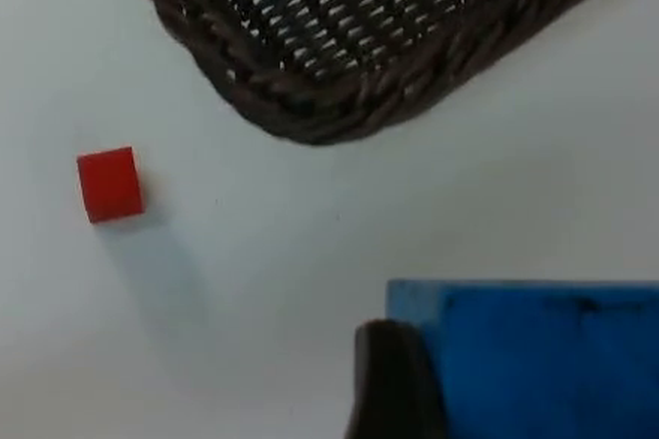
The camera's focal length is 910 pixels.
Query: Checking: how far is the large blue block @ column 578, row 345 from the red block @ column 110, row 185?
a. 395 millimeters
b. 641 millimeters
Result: a
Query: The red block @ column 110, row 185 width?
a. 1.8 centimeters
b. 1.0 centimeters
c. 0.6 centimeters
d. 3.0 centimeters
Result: d
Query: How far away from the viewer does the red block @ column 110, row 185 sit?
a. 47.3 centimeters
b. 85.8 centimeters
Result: a
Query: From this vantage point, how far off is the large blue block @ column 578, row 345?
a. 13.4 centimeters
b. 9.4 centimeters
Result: b
